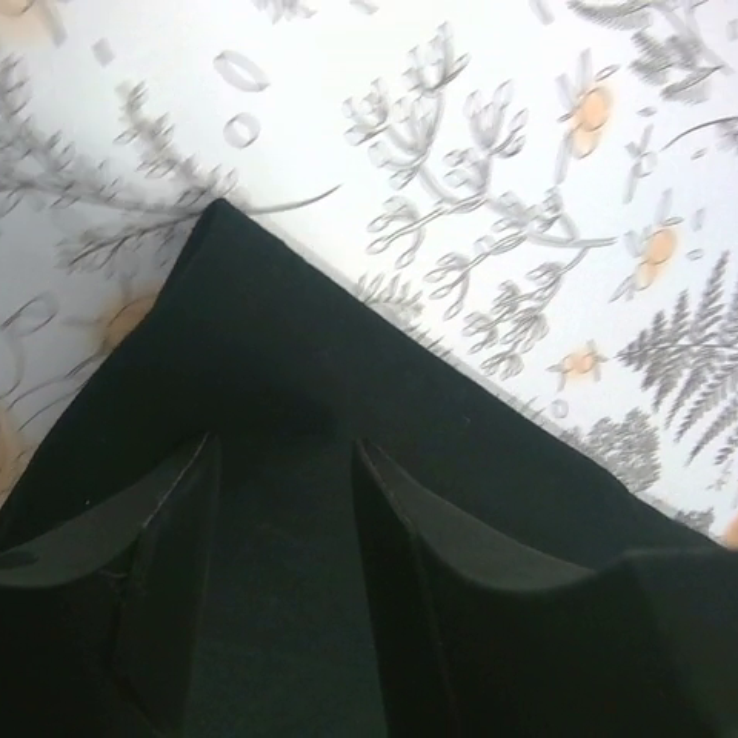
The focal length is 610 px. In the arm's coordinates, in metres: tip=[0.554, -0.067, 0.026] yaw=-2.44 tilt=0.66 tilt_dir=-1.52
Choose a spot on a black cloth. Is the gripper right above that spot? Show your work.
Black cloth: pixel (254, 352)
Where the gripper would land: (266, 434)
Gap right in the picture ≈ -0.003 m
Gap up in the picture ≈ 0.022 m
Picture right, in the arm's axes = (cos(yaw), sin(yaw)) = (cos(-2.44), sin(-2.44)) = (-0.764, -0.645)
Picture up, in the arm's axes = (-sin(yaw), cos(yaw)) = (0.645, -0.764)
Move = gap right × picture right + gap up × picture up = -0.003 × (-0.764, -0.645) + 0.022 × (0.645, -0.764) = (0.016, -0.015) m
Target = tip + move = (0.554, -0.067) + (0.016, -0.015) = (0.570, -0.082) m
Length of the move = √(0.016² + (-0.015)²) = 0.022 m
Lined up (within 0.02 m)? 0.022 ≥ 0.02, so no
